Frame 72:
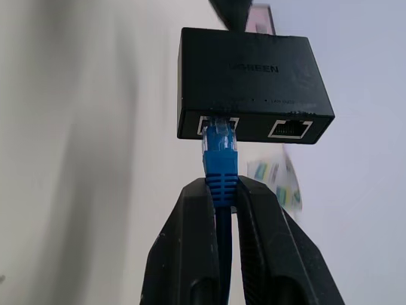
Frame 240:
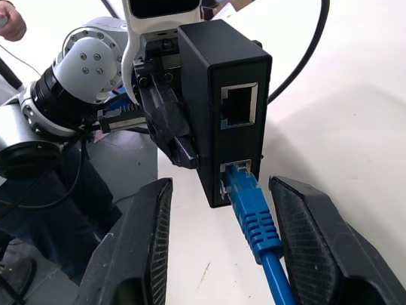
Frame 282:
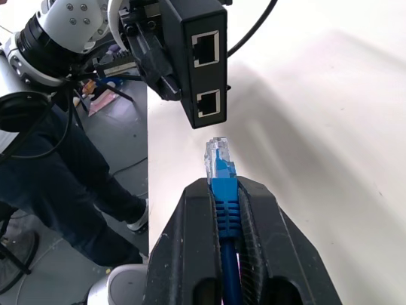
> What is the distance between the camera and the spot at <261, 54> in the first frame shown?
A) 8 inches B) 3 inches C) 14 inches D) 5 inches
D
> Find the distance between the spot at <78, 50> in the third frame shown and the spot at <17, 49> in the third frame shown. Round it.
2 inches
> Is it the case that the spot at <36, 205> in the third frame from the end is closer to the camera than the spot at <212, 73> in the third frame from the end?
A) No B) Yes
A
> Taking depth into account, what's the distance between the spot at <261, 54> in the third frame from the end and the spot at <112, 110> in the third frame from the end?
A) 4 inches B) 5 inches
B
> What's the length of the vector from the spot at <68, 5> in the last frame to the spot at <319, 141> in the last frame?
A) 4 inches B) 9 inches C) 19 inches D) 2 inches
B
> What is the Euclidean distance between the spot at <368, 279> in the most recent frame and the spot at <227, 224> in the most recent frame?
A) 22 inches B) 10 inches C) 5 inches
C
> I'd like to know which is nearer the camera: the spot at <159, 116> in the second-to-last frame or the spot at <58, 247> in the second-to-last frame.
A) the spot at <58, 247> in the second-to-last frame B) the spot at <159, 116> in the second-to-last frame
B
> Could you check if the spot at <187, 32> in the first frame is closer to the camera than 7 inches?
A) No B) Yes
B
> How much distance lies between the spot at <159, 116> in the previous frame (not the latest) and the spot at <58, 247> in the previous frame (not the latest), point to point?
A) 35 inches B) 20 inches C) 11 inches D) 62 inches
A
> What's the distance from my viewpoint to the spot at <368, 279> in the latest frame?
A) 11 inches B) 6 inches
B
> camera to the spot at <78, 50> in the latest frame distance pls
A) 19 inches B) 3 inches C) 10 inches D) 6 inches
C
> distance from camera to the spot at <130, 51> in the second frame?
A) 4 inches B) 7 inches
B
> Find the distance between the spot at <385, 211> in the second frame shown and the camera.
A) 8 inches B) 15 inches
A
